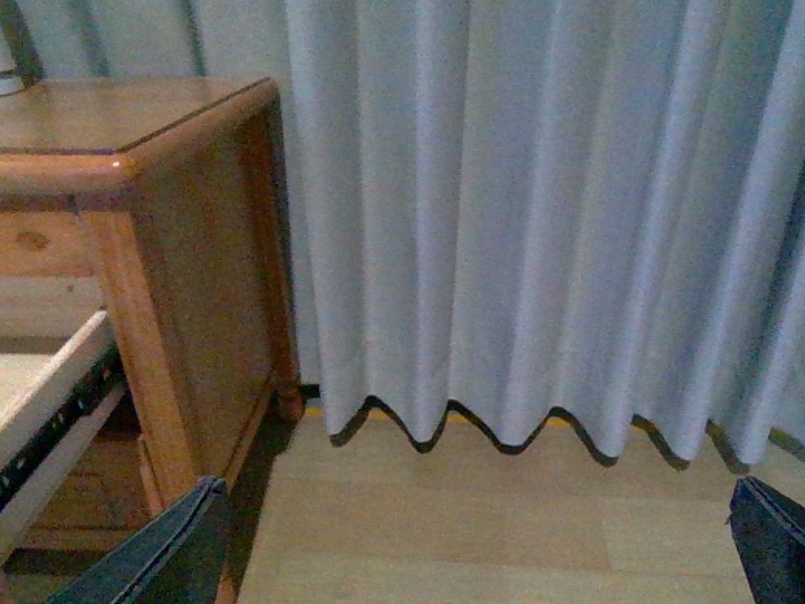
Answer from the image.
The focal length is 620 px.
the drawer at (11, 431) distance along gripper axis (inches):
9.6
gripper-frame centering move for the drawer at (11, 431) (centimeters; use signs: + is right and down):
(-27.8, 16.8)
